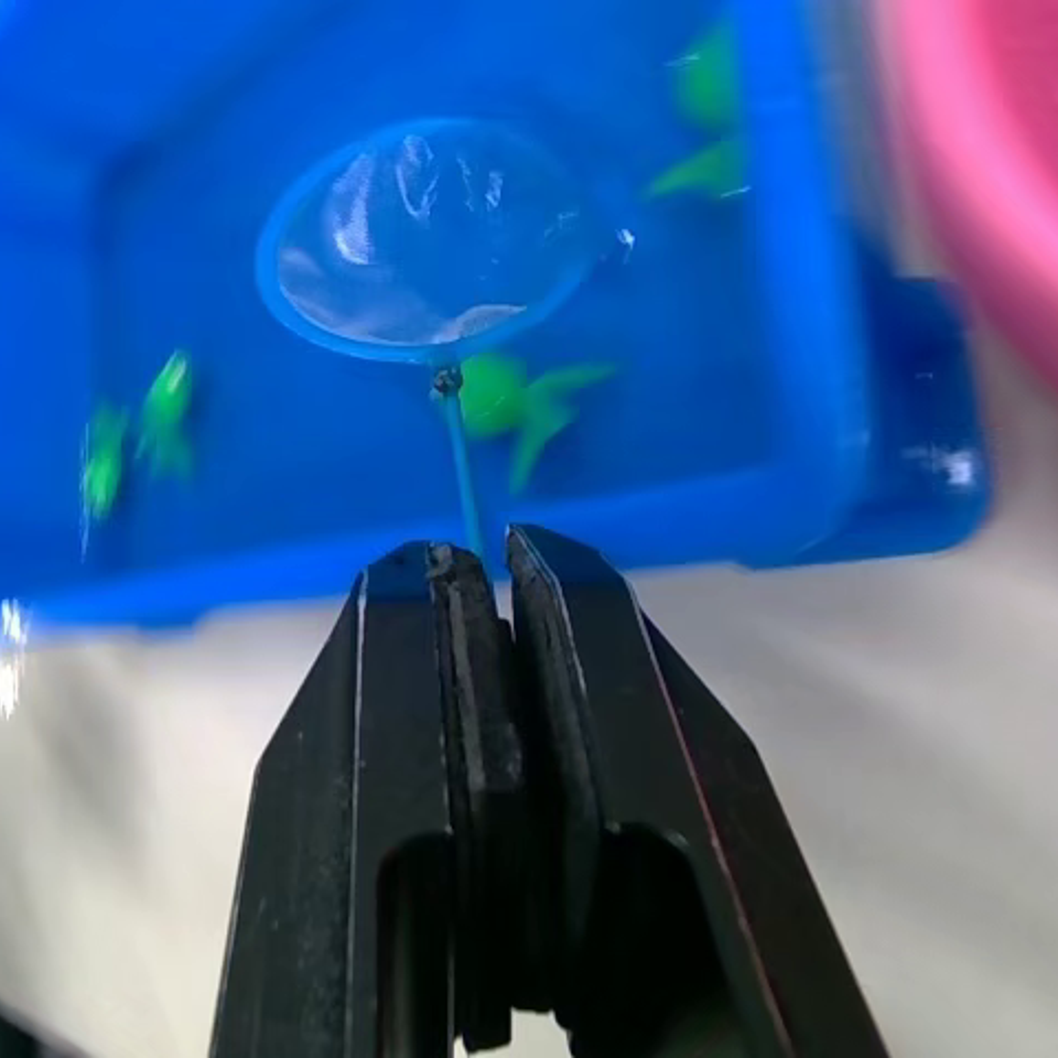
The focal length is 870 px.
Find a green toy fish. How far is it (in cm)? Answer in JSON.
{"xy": [166, 408], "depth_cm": 28.9}
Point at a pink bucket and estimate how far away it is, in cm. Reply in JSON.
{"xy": [984, 115], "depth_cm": 10.4}
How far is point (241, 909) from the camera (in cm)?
5.7
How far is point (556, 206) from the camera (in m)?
0.182
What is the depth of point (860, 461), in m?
0.106
